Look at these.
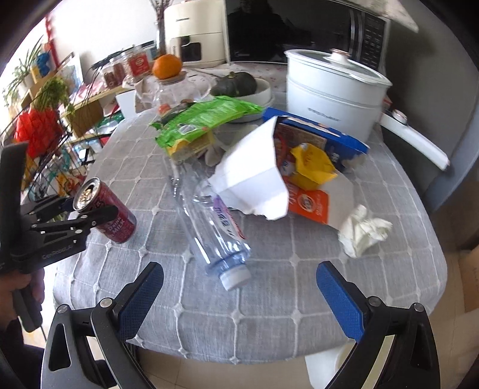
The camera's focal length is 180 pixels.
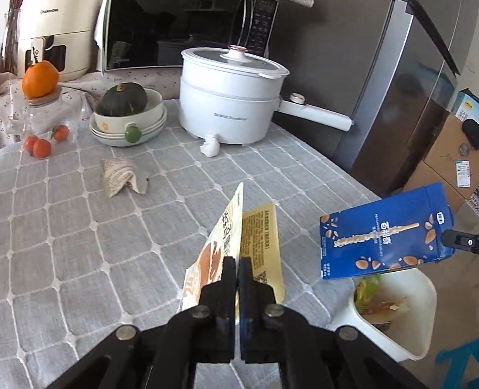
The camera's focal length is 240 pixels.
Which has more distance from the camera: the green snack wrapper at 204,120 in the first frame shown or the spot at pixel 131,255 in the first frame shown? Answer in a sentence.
Checking the spot at pixel 131,255 in the first frame shown against the green snack wrapper at 204,120 in the first frame shown, the farther from the camera turns out to be the green snack wrapper at 204,120 in the first frame shown.

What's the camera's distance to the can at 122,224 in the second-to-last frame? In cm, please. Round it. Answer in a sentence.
The camera is separated from the can at 122,224 in the second-to-last frame by 22 cm.

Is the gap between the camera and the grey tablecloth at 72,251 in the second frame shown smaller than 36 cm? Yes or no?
yes

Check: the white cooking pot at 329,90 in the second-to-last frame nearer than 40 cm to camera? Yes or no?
yes

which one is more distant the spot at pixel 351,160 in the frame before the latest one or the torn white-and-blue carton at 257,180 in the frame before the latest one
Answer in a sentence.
Ranking the spot at pixel 351,160 in the frame before the latest one and the torn white-and-blue carton at 257,180 in the frame before the latest one by depth, the farther comes out as the spot at pixel 351,160 in the frame before the latest one.

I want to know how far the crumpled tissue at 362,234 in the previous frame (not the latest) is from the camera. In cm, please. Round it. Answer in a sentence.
The estimated depth of the crumpled tissue at 362,234 in the previous frame (not the latest) from the camera is 19 cm.

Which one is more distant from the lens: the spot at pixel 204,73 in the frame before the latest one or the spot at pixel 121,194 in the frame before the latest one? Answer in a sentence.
Ranking the spot at pixel 204,73 in the frame before the latest one and the spot at pixel 121,194 in the frame before the latest one by depth, the farther comes out as the spot at pixel 204,73 in the frame before the latest one.

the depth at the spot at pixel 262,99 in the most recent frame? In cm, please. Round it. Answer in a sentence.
The range from the camera to the spot at pixel 262,99 in the most recent frame is 41 cm.

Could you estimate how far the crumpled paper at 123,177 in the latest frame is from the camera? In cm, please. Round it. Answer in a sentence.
Measured from the camera, the crumpled paper at 123,177 in the latest frame is 31 cm away.

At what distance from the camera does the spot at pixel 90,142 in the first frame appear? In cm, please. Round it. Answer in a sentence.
Relative to the camera, the spot at pixel 90,142 in the first frame sits at a depth of 82 cm.

